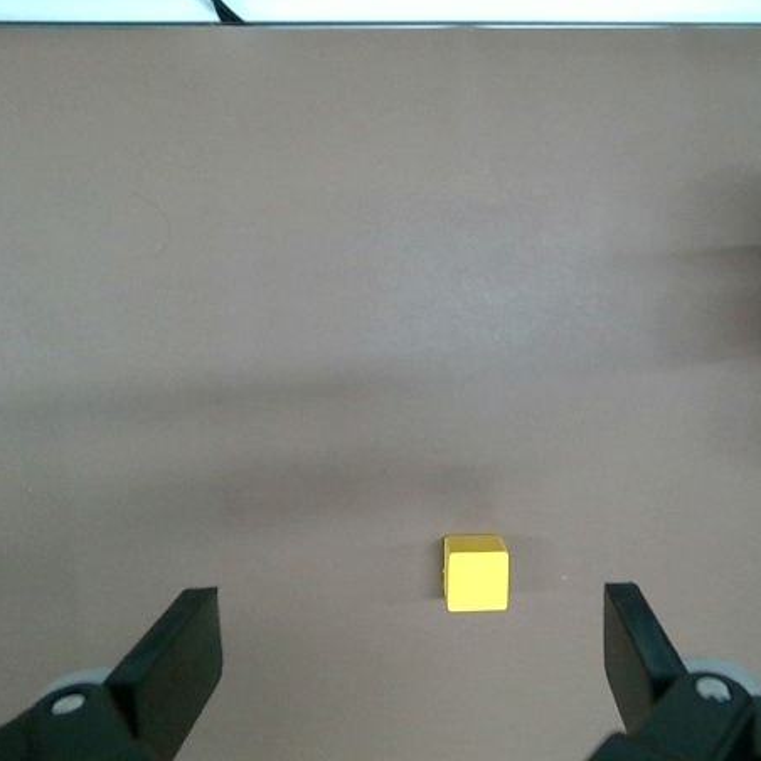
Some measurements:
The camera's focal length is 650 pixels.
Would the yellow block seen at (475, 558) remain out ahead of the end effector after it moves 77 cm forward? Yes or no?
No
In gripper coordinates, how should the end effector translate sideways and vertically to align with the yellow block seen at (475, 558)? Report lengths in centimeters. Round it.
Right: 3 cm, then down: 14 cm
